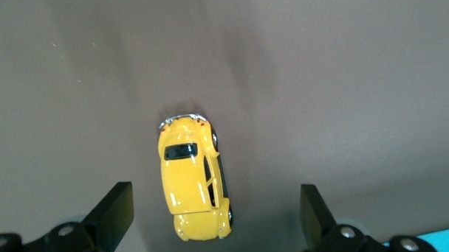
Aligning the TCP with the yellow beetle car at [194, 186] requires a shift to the left.
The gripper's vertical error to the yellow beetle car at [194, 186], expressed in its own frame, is 0.9 in down.
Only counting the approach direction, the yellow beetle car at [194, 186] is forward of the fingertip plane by 2.0 in.
